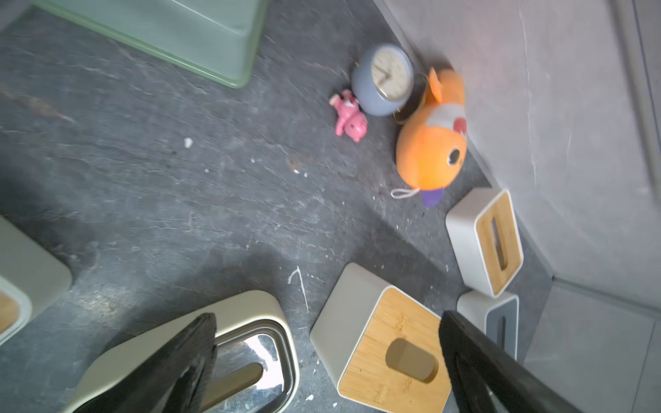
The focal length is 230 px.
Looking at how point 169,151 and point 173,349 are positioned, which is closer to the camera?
point 173,349

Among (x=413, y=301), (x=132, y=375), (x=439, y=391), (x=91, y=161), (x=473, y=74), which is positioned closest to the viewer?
(x=132, y=375)

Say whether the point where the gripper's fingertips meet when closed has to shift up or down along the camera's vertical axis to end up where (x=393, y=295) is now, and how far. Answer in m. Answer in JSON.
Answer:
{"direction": "down", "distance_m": 0.062}

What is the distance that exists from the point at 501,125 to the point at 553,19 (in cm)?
18.2

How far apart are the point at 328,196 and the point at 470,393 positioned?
0.903 ft

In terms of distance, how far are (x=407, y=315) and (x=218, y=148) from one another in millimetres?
303

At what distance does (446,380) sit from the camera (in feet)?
1.133

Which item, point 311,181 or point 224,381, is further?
point 311,181

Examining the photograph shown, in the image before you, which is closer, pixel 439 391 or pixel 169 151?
pixel 169 151

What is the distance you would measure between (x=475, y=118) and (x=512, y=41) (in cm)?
15.1

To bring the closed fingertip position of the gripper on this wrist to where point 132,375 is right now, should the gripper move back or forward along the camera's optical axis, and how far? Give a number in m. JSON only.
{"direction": "back", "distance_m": 0.032}

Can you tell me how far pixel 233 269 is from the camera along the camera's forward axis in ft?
0.951

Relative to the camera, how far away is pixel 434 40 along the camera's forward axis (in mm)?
394

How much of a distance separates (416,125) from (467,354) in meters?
0.287

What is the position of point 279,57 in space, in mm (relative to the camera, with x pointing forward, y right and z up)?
(298, -65, 169)

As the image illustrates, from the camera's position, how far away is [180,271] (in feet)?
0.869

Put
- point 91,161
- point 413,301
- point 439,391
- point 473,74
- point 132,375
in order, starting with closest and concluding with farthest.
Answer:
point 132,375
point 91,161
point 413,301
point 439,391
point 473,74

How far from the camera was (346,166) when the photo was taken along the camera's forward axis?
0.352 meters

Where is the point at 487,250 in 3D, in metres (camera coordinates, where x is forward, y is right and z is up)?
(0.438, 0.299, -0.094)

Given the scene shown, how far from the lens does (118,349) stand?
23.2cm

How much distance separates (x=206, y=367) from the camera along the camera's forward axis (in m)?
0.090

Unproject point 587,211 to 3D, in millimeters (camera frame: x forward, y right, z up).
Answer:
(481, 537, -27)

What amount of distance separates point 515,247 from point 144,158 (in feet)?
2.123

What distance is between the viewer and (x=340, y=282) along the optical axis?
351mm

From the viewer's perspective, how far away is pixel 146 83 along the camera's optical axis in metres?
0.240

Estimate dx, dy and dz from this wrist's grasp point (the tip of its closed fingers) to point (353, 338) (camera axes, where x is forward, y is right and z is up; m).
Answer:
(0.179, 0.028, -0.106)

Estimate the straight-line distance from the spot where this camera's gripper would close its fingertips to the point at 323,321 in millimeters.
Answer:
264
